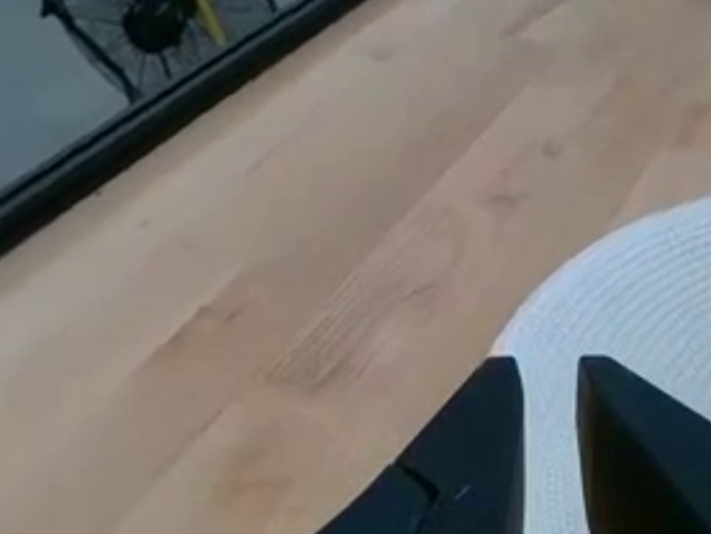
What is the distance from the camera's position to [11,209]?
429 mm

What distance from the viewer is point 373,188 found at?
0.44m

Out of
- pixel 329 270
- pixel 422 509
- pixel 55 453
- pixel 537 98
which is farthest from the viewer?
pixel 537 98

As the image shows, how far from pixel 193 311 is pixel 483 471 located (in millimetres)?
322

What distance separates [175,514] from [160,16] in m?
1.66

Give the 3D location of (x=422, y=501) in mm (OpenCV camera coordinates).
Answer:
(6, 19, 68)

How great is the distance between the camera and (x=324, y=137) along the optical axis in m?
0.48

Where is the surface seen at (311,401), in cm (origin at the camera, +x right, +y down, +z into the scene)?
(-1.6, 5.4, 33.9)

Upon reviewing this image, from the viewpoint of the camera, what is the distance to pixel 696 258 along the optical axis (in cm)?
36.9

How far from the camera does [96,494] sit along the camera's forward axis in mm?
320

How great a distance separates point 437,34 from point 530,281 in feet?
0.81

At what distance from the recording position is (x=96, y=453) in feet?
1.09

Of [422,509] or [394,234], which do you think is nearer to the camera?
[422,509]

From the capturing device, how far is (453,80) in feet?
1.68

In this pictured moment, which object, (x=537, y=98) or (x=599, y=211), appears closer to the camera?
(x=599, y=211)

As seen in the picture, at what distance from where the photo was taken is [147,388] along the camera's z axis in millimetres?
355

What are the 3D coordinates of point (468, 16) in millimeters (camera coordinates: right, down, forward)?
(80, -176, 574)

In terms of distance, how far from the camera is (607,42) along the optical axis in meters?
0.53

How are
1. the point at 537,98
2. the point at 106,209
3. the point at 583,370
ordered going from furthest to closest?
the point at 537,98 → the point at 106,209 → the point at 583,370

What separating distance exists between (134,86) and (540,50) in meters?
1.59

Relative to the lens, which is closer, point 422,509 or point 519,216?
point 422,509

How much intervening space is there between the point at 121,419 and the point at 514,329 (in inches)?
6.40
